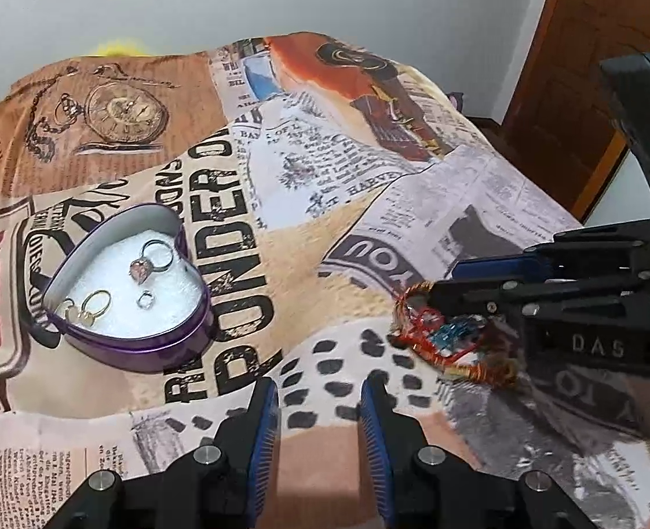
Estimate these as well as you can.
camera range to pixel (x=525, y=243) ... 0.267 meters
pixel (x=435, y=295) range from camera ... 0.174 meters
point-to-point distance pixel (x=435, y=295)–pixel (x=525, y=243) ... 0.151 meters
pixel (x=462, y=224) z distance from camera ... 0.249 meters
